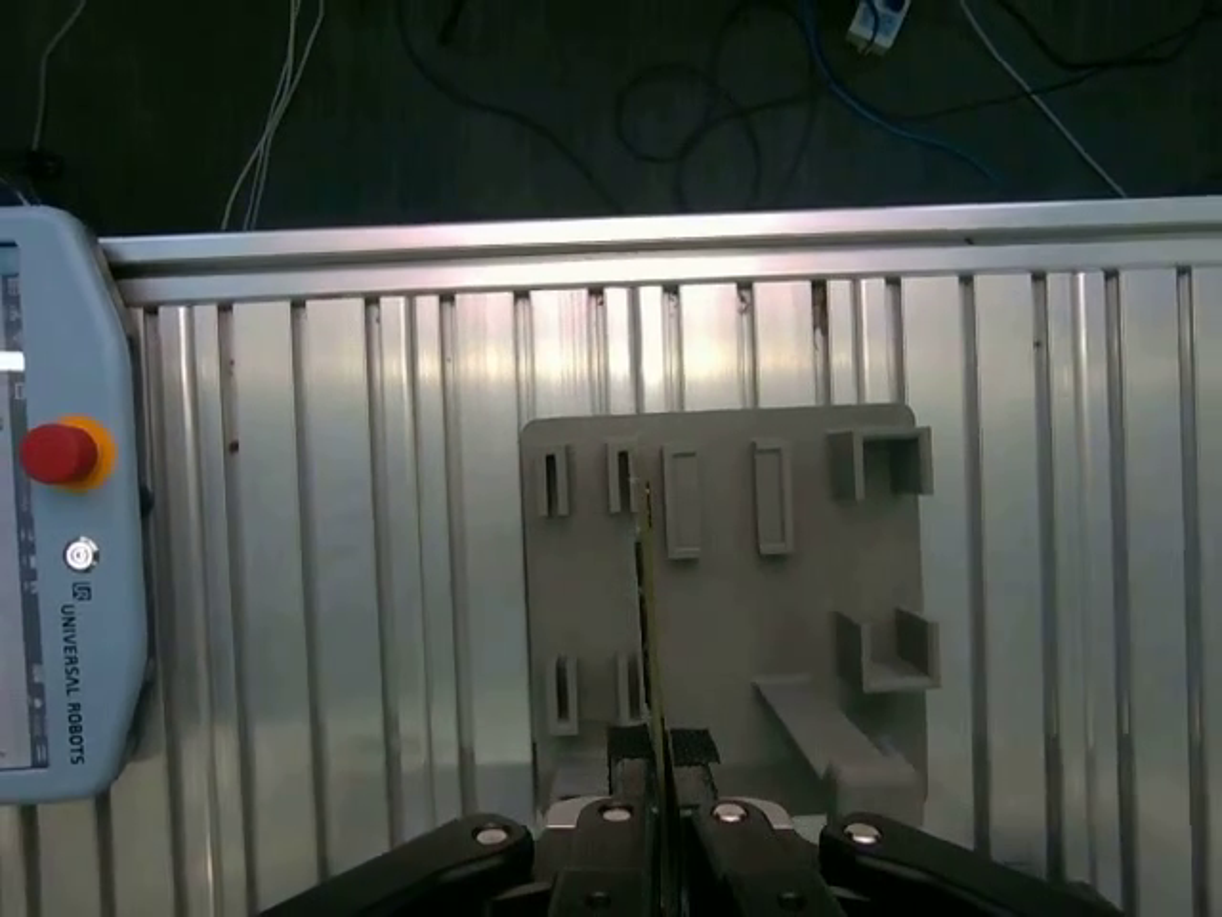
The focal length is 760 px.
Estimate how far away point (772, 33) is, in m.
1.251
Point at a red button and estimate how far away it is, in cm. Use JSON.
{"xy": [60, 451], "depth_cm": 34.9}
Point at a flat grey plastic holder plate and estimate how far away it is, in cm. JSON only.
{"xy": [802, 575], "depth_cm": 39.7}
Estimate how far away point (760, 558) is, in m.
0.396
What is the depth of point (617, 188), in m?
1.257
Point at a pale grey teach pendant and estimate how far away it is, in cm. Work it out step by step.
Location: (60, 631)
Edge pixels: (74, 218), (74, 799)
Size in pixels = 799 - 218 = 581 px
Physical size ≈ 28.9 cm
Distance = focal length · physical size / size in pixels = 760 · 28.9 / 581 = 37.8 cm
